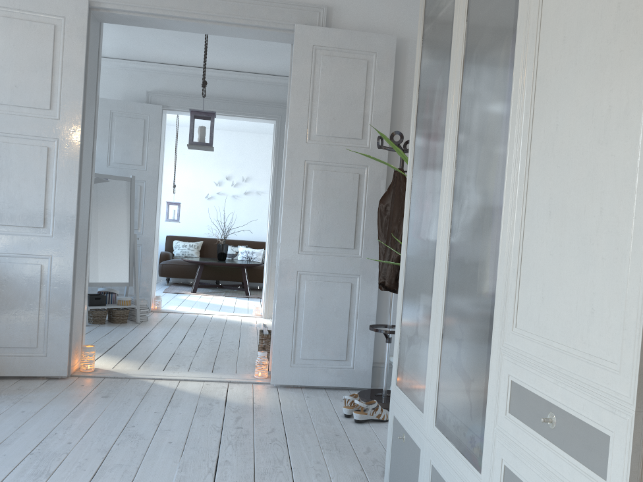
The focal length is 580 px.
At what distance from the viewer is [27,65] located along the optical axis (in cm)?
354

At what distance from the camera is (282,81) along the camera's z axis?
6.79 m

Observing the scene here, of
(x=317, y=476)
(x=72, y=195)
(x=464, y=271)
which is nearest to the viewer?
(x=317, y=476)

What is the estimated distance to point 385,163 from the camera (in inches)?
109

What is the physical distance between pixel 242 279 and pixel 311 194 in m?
6.22

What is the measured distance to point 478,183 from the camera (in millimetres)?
3678

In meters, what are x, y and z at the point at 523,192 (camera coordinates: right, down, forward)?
(0.45, -0.11, 1.29)

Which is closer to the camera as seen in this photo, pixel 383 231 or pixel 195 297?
pixel 383 231

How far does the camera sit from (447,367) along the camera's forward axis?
145 inches

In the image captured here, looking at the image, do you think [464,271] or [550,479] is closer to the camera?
[550,479]

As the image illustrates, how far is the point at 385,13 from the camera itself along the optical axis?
12.8 ft

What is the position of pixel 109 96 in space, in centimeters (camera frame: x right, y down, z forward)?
(-239, -163, 663)

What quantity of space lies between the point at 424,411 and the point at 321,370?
2.00 meters

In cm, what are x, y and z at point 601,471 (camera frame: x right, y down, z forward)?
(46, 38, 95)

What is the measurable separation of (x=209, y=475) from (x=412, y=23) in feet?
10.1

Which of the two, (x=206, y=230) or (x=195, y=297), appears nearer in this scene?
(x=195, y=297)

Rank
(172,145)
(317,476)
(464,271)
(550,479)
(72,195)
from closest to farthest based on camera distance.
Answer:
1. (550,479)
2. (317,476)
3. (72,195)
4. (464,271)
5. (172,145)

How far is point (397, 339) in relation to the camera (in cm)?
226

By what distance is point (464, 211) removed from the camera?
377 centimetres

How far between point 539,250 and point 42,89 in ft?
10.9

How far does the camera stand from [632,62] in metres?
0.95

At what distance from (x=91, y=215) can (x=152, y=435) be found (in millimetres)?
1797

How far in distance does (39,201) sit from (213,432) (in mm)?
1810
